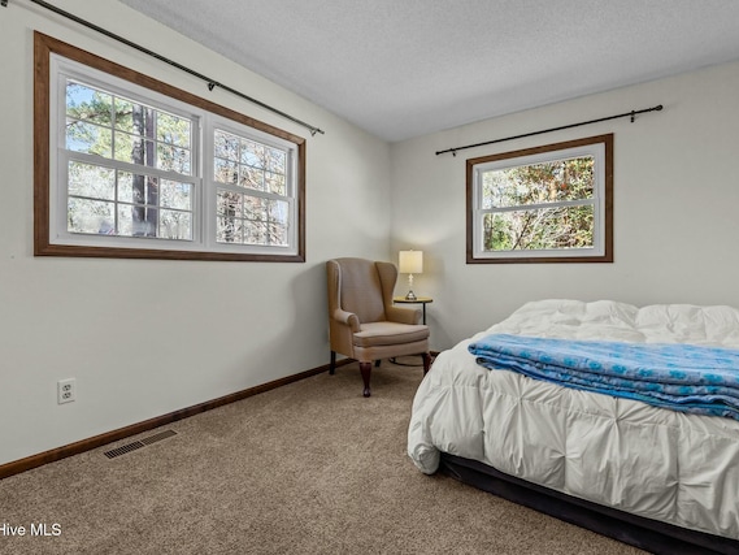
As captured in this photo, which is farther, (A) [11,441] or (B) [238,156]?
(B) [238,156]

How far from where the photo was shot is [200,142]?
8.55 feet

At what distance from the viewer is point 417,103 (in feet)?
11.5

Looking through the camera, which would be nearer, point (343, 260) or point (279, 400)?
point (279, 400)

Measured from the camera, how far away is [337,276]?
337 centimetres

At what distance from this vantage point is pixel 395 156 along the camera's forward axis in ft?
15.0

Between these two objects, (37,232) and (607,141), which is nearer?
(37,232)

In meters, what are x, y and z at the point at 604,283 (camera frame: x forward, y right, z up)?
(3.34, 2.08, -0.06)

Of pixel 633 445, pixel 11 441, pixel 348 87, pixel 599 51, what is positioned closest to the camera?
pixel 633 445

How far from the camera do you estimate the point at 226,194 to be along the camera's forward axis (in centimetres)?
285

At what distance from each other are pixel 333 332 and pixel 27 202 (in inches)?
90.5

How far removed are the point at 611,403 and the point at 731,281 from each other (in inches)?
96.8

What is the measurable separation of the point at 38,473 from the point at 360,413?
174 centimetres

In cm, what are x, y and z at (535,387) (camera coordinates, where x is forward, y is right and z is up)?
(151, 67, -44)

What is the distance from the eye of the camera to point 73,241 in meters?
1.97

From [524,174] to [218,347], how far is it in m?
3.31

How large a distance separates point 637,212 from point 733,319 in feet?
3.69

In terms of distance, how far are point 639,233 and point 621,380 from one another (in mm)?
2414

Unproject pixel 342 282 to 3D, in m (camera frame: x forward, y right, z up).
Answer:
(3.47, -0.26, -0.05)

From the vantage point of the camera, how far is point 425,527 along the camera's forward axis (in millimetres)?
1426

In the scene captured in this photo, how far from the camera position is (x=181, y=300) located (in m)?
2.45

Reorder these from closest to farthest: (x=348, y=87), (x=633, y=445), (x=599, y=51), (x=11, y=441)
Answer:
(x=633, y=445) < (x=11, y=441) < (x=599, y=51) < (x=348, y=87)

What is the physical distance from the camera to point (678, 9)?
2278mm
